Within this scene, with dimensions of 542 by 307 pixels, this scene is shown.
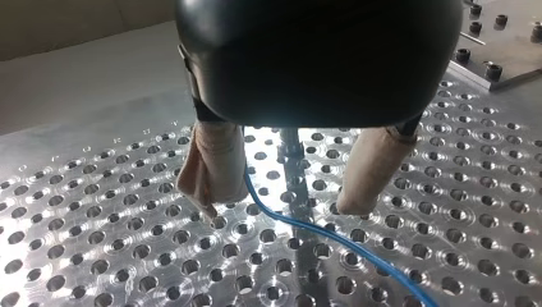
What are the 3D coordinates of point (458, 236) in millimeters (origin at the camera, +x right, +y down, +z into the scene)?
(87, 33, 185)

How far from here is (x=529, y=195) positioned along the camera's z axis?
20.0 centimetres

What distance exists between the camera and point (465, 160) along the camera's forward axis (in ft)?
0.74

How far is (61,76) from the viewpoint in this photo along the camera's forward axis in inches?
73.07

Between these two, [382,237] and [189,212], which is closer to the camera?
[382,237]

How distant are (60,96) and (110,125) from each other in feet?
5.49

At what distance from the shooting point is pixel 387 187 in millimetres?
212

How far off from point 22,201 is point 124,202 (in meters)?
0.06

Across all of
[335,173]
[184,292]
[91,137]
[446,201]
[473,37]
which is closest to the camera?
[184,292]

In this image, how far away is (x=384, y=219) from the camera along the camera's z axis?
196 mm

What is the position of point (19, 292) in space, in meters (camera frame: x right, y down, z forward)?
(-0.119, 0.059, 0.181)

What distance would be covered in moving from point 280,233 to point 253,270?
0.02 m

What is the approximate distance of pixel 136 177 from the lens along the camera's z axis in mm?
235

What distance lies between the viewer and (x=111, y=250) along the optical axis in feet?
0.64

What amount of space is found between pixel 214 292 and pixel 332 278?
5.3 cm

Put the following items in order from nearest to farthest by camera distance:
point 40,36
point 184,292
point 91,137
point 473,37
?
point 184,292 → point 91,137 → point 473,37 → point 40,36

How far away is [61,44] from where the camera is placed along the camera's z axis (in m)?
2.09

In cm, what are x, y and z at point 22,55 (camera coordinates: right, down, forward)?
(-132.4, -57.5, 203.4)

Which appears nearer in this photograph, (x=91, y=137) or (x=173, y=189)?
(x=173, y=189)

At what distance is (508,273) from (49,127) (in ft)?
0.98

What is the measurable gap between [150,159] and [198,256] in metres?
0.09

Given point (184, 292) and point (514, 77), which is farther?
point (514, 77)

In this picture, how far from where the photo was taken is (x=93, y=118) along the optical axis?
28.8cm
